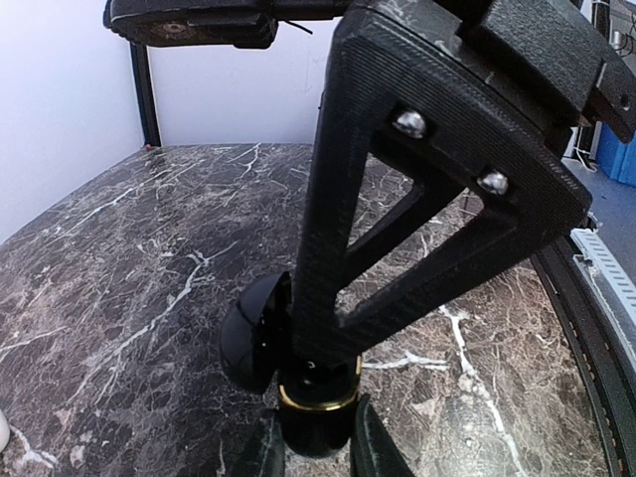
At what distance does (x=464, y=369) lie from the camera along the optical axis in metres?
0.207

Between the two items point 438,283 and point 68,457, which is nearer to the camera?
point 438,283

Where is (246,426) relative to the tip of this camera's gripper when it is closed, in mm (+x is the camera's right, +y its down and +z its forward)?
(-40, 58, 88)

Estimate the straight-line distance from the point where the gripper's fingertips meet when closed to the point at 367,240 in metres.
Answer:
0.068

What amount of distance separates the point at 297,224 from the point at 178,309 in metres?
0.166

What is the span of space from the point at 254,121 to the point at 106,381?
0.632 m

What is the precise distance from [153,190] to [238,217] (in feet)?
0.624

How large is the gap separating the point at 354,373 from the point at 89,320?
0.877 ft

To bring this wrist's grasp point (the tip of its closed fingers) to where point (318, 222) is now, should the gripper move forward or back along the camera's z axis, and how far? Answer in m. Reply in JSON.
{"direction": "back", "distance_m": 0.024}

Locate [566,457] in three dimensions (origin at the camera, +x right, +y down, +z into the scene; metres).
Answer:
(0.156, 0.132, 0.135)

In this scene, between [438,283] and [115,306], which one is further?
[115,306]

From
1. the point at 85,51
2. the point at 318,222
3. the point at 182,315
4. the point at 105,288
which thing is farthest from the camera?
the point at 85,51

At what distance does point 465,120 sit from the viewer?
2.09 inches

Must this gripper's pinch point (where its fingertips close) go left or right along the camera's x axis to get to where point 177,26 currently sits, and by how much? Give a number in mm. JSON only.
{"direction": "left", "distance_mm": 44}

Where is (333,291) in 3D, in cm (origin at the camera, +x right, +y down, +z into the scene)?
(0.5, 1.2, 7.6)

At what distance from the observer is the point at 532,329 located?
0.746ft

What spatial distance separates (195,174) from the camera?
534 mm

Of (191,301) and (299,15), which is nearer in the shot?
(299,15)

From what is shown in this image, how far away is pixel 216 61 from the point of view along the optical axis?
25.93 inches

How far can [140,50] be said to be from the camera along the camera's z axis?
644mm

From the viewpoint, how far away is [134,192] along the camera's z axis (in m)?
0.490

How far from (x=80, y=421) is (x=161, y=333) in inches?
3.79

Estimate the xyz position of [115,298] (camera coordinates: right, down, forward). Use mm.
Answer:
(-181, 55, 279)

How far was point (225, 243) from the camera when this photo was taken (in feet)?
1.157

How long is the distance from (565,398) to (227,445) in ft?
0.734

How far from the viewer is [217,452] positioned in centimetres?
16.5

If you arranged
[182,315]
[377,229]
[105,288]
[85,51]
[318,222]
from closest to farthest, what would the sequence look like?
[318,222] < [377,229] < [182,315] < [105,288] < [85,51]
